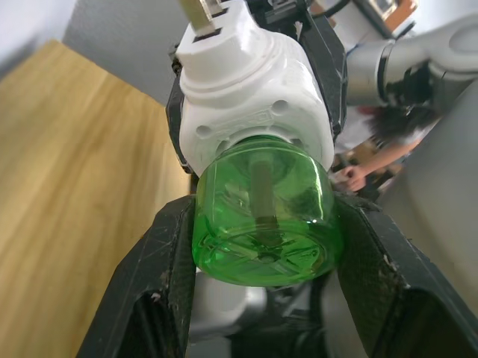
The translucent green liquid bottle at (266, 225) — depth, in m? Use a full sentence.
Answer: From the viewpoint of this photo, the translucent green liquid bottle at (266, 225) is 0.074 m away.
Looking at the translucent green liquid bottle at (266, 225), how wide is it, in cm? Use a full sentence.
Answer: For the translucent green liquid bottle at (266, 225), the width is 3.9 cm.
